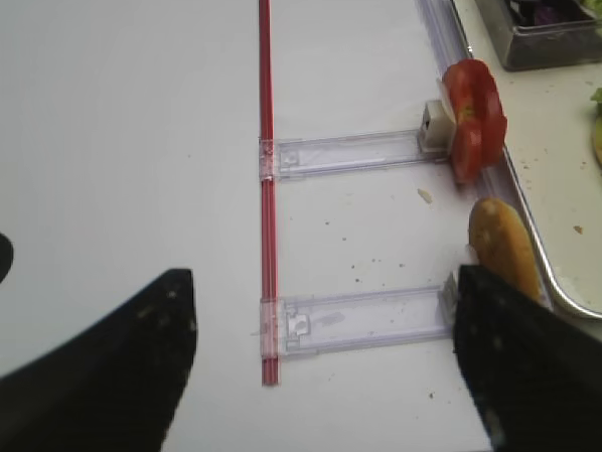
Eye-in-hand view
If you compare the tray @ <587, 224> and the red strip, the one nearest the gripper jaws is the red strip.
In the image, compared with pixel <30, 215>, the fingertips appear lower.
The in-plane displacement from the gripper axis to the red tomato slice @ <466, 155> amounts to 10.1 centimetres to the right and 3.5 centimetres down.
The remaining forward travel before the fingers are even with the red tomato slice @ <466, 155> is 22.5 centimetres.
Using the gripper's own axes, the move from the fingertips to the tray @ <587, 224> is 19.1 centimetres to the right, 8.6 centimetres down and 21.9 centimetres forward.
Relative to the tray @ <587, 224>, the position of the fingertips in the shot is lower.
